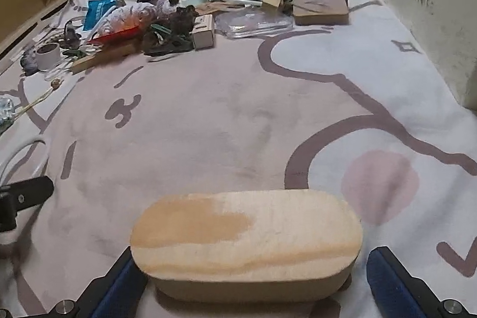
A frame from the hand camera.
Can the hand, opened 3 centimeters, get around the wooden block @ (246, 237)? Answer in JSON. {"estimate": false}
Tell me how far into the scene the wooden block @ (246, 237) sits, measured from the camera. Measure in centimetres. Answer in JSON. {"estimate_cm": 8.7}
